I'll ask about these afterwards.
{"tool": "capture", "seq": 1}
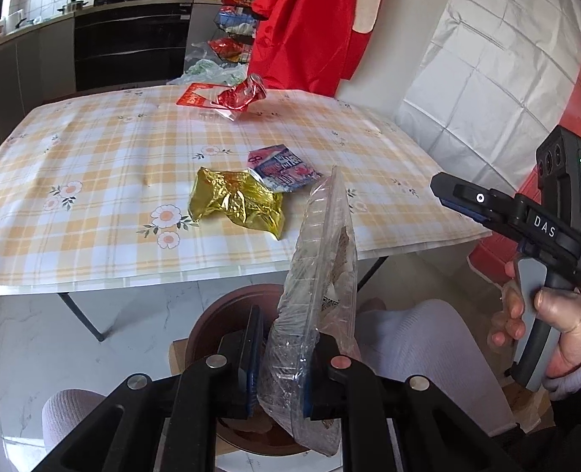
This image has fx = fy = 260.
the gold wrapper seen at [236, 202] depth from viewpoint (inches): 12.3
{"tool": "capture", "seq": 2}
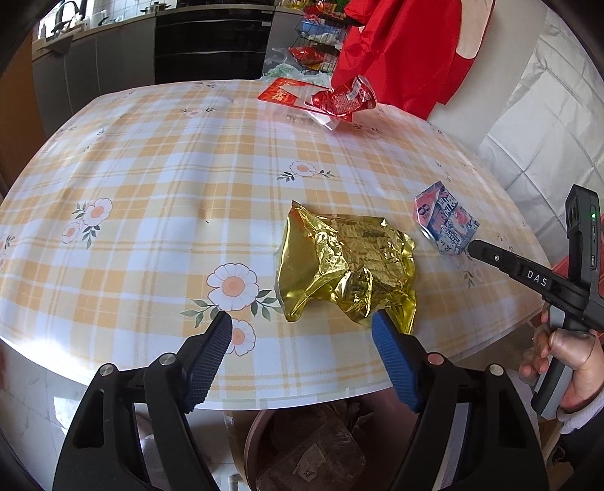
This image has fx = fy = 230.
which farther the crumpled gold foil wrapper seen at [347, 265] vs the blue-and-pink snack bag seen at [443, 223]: blue-and-pink snack bag
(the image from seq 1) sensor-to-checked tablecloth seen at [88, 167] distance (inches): 12.3
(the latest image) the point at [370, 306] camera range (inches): 6.4
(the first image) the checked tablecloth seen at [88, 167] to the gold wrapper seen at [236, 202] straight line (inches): 10.3
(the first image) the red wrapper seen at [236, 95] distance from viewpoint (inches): 19.0
